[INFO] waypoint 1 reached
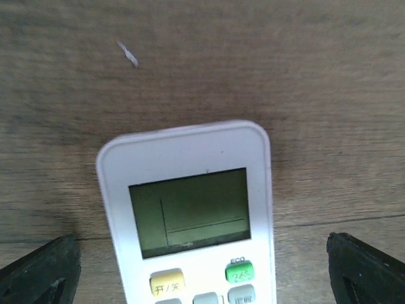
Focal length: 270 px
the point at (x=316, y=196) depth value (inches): 4.4
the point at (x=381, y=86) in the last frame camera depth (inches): 4.2
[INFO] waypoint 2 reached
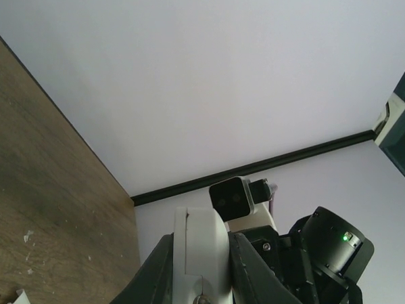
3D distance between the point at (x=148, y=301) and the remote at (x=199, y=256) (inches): 1.0
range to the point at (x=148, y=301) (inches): 2.2
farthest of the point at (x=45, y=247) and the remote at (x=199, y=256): point at (x=45, y=247)
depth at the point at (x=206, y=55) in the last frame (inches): 23.1
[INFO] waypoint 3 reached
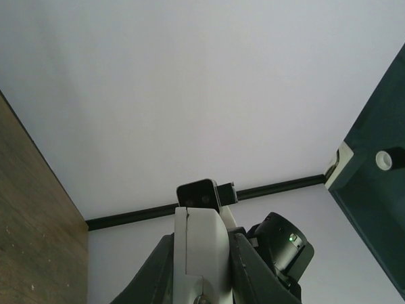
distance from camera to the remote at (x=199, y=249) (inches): 3.1
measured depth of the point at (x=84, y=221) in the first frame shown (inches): 3.9
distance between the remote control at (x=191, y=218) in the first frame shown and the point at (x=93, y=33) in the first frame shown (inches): 2.7
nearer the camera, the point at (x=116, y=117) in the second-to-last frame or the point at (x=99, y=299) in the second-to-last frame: point at (x=99, y=299) in the second-to-last frame
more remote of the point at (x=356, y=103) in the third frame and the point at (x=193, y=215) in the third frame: point at (x=356, y=103) in the third frame
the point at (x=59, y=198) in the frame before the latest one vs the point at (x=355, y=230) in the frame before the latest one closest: point at (x=355, y=230) in the frame before the latest one
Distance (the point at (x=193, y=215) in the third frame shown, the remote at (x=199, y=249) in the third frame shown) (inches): 0.4
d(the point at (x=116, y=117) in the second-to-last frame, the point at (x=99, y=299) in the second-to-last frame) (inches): 15.7
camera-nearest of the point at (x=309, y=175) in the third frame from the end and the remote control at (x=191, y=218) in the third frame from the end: remote control at (x=191, y=218) in the third frame from the end
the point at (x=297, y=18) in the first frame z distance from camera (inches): 3.7
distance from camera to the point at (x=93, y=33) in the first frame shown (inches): 3.3
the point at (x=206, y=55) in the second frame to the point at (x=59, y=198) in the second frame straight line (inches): 16.2
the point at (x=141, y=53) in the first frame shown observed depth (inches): 3.5
